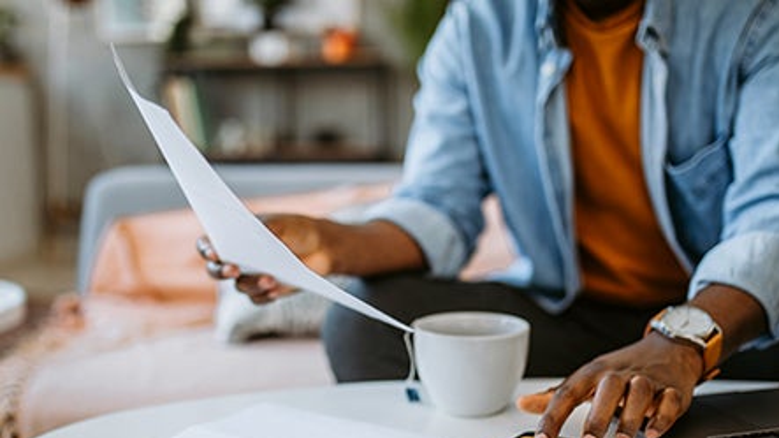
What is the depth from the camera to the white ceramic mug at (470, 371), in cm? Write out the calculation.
Opposite edges: (414, 363), (526, 363)
Real size across the line of sight ≈ 8.9 cm
Size in pixels = 526 - 414 = 112 px
Focal length ≈ 1030 px
Depth = focal length · real size / size in pixels = 1030 · 8.9 / 112 = 81.8 cm
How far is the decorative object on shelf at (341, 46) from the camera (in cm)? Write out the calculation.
Opposite edges: (320, 45), (356, 45)
Real size across the line of sight ≈ 13.4 cm
Size in pixels = 356 - 320 = 36 px
Depth = focal length · real size / size in pixels = 1030 · 13.4 / 36 = 383.4 cm
